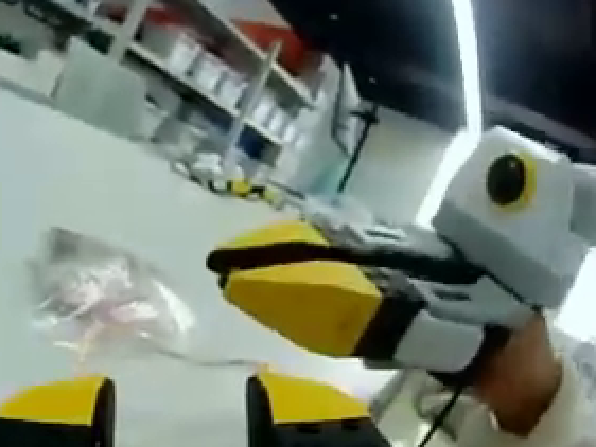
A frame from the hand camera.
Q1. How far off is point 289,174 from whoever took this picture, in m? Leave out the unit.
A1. 4.818

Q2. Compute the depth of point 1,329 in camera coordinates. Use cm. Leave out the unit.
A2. 13.7

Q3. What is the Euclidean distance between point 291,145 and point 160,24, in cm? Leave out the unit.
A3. 184.6

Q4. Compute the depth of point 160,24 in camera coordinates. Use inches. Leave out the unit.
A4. 129.0

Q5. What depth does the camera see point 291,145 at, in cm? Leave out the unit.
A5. 458.9

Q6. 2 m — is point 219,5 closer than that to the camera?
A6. No

